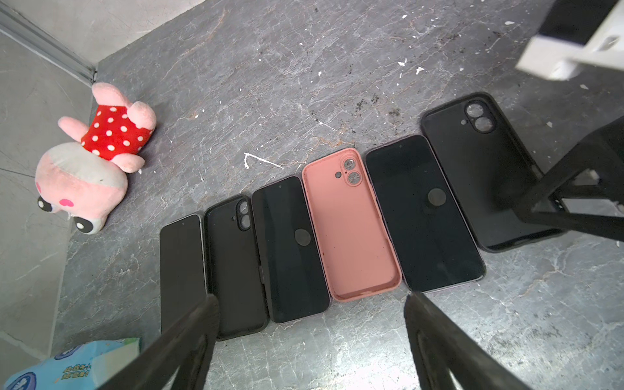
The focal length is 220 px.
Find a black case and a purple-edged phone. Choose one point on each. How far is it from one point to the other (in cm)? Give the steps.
Black case: at (479, 175), depth: about 22.7 cm
Purple-edged phone: at (423, 216), depth: about 23.0 cm
Offset across the image: about 6.9 cm
Depth offset = 23.0 - 22.7 = 0.3 cm
Distance = sqrt(offset across the image^2 + depth offset^2) = sqrt(6.9^2 + 0.3^2) = 6.9 cm
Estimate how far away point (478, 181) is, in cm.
22.6
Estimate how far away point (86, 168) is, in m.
0.316
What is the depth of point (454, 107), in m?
0.254
